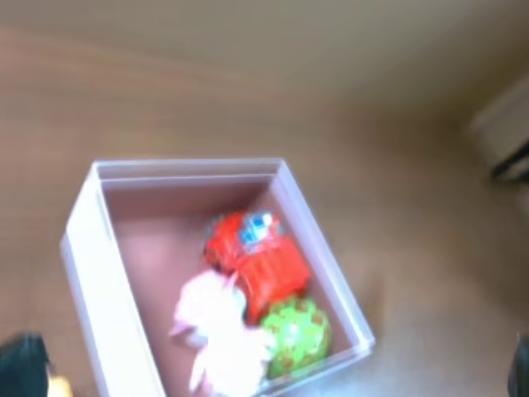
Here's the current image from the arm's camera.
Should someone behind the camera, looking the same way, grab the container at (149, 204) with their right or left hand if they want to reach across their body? right
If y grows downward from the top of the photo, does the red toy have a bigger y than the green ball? no
